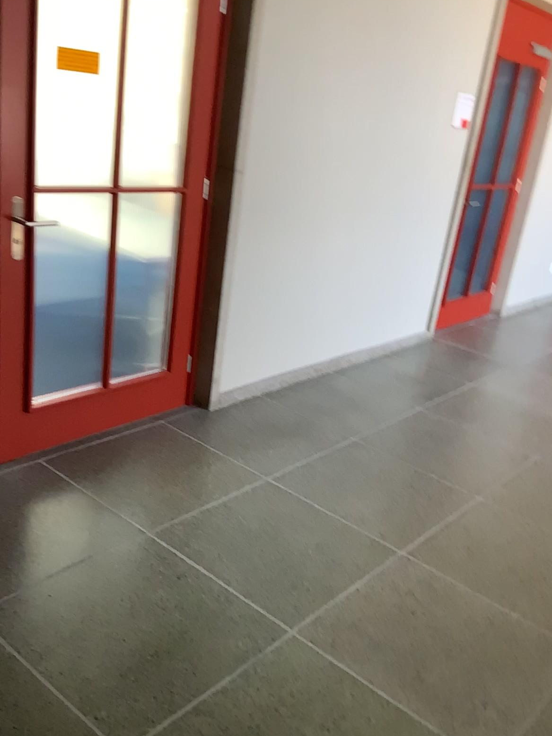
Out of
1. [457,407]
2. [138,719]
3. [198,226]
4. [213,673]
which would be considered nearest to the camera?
[138,719]

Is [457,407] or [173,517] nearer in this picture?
[173,517]

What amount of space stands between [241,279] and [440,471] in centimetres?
136

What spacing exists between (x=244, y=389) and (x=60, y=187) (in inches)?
63.9

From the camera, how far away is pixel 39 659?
6.90ft

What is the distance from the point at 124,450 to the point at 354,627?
4.53 feet

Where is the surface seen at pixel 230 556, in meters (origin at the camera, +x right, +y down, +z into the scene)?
(-0.16, 0.67, 2.70)

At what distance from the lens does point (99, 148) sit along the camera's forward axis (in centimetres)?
294

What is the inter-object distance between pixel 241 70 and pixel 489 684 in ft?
8.70

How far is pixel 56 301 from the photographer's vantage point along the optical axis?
9.84 feet

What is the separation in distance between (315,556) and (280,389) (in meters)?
1.59

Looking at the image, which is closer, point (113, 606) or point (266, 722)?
point (266, 722)

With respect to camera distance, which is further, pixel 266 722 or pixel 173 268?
pixel 173 268

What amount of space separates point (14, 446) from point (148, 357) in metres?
0.76

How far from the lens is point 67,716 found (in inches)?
76.1

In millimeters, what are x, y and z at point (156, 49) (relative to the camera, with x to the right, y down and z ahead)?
(-491, -1305, 3072)

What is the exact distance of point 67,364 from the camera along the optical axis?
315 cm

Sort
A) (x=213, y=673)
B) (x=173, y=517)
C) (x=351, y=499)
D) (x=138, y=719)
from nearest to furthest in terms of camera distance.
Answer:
(x=138, y=719), (x=213, y=673), (x=173, y=517), (x=351, y=499)

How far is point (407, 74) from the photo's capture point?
4.32 metres

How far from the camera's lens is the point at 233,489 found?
10.3ft

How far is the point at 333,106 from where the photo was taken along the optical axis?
3933mm

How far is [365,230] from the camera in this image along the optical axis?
4523 mm

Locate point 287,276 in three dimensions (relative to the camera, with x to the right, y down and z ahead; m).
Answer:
(0.06, -0.50, 4.09)
